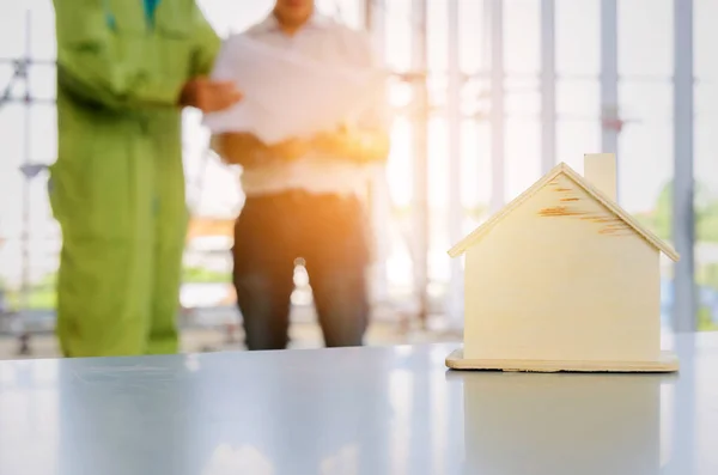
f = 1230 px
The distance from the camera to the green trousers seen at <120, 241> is 376 centimetres.
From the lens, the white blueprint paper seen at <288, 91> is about 394 centimetres away.
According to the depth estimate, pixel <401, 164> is 408 centimetres from the camera.
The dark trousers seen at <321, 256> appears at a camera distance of 394 centimetres.
